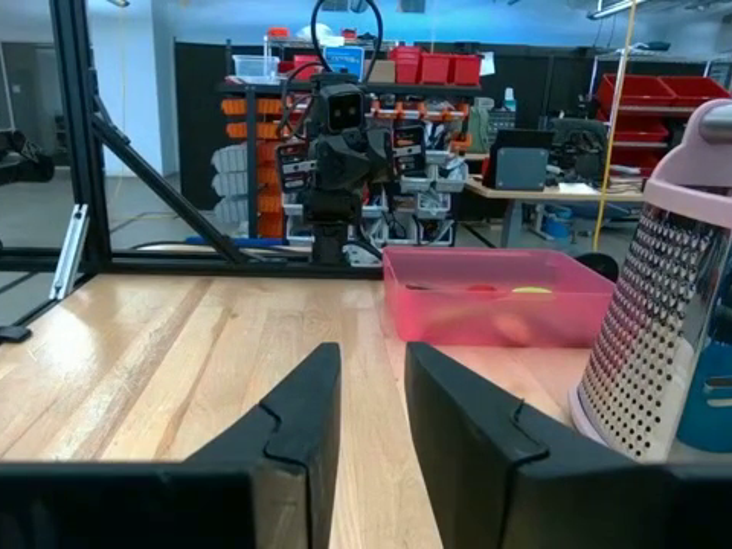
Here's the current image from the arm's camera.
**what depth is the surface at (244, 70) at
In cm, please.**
around 264.0 centimeters

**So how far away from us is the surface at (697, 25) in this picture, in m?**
around 4.341 meters

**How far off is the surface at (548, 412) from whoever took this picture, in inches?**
around 17.3 inches

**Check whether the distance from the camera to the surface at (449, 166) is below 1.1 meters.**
no

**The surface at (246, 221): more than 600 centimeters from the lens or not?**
no

